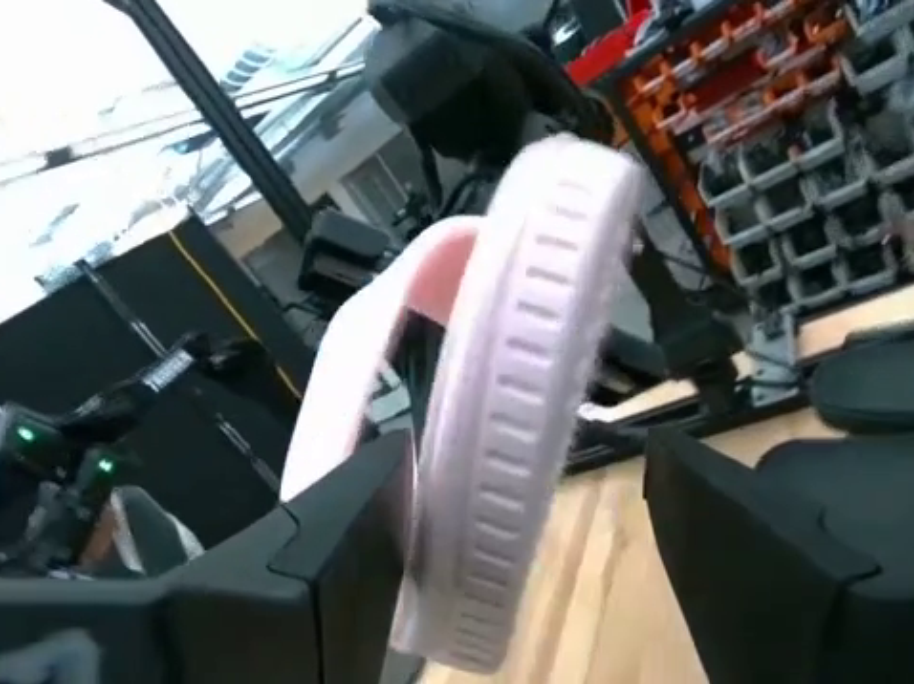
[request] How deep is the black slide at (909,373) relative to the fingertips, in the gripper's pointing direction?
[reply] 25.3 cm or so.
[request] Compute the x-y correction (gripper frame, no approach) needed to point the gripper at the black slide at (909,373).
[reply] You'd move 26.1 cm to the right and 9.2 cm down.
